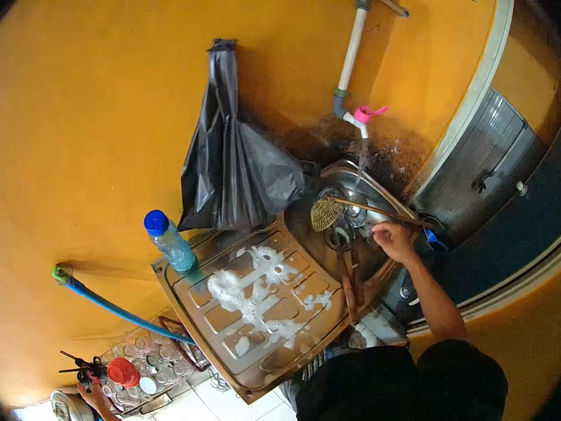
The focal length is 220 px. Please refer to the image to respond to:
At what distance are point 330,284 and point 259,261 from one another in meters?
0.178

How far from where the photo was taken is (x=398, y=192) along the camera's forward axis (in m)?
0.684

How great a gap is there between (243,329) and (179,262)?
0.199 meters

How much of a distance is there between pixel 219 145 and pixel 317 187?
1.523ft

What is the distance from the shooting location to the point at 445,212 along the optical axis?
52.60 inches

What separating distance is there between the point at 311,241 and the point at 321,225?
3.62 inches

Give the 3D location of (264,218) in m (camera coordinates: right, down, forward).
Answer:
(-0.038, 0.019, 0.519)

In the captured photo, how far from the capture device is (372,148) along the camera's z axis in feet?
2.255

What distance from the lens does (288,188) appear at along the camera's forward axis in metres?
0.388

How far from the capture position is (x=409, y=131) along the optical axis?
546 millimetres

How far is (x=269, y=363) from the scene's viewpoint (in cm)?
37.1

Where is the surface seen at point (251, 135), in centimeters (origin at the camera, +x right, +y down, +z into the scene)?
(-4.5, -11.7, 32.2)

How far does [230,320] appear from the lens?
0.418 m

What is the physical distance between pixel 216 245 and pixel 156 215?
10.96 inches

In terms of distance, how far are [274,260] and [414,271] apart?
325mm

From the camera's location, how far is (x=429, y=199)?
5.191 feet

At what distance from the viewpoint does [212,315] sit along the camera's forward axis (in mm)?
421

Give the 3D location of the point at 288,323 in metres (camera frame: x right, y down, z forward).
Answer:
(0.019, 0.248, 0.431)
